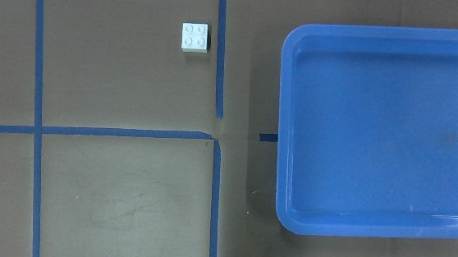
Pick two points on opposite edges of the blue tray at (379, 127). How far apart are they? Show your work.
True size ≈ 26.4 cm
Edge pixels: (378, 236), (383, 27)
Size in pixels = sqrt((383 - 378)^2 + (236 - 27)^2) = 209 px
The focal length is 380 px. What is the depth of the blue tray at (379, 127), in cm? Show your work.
Depth = focal length * true size / size in pixels = 380 * 26.4 / 209 = 48.0 cm
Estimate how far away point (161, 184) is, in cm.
51.8
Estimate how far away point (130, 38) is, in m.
0.51
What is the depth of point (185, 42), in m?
0.49
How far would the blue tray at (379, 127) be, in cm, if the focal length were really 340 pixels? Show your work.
Depth = focal length * true size / size in pixels = 340 * 26.4 / 209 = 42.9 cm
